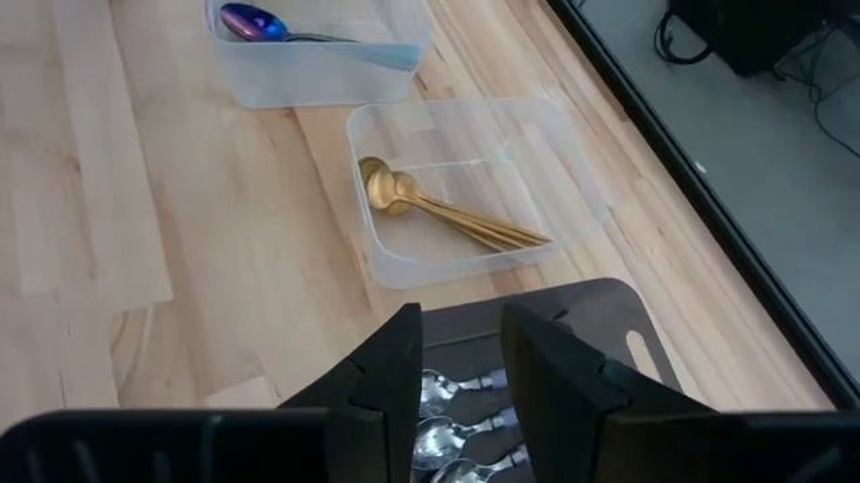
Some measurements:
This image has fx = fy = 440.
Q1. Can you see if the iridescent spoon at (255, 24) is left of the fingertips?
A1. Yep.

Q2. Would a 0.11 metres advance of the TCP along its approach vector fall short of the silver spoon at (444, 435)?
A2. Yep.

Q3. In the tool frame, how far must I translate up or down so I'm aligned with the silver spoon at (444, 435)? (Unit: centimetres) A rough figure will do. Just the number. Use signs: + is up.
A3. -19

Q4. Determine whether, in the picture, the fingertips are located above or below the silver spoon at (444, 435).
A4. Above.

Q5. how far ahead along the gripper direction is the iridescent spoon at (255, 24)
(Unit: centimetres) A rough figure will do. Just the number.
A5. 39

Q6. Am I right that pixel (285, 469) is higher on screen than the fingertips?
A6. Nope.

